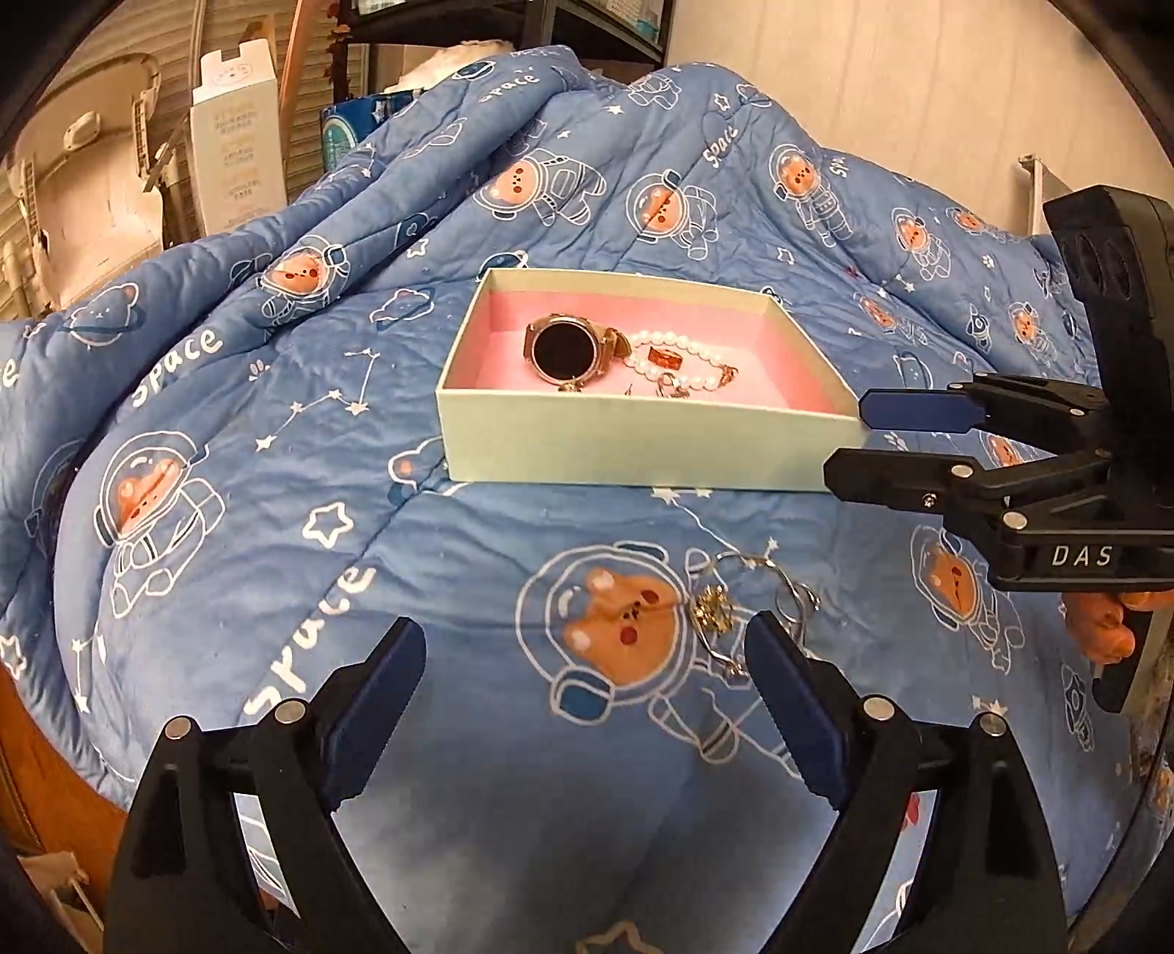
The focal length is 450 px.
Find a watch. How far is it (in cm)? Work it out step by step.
Pixel: (569, 349)
Endpoints: (535, 371), (600, 325)
Size in pixels = √((600 - 535)² + (371 - 325)²) = 80 px
Actual size ≈ 4.5 cm
Depth = focal length · actual size / size in pixels = 450 · 4.5 / 80 = 25.3 cm
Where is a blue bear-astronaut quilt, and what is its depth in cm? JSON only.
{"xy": [263, 501], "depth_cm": 16.3}
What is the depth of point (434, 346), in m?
0.268
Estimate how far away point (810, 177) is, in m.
0.375
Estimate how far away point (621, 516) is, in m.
0.191
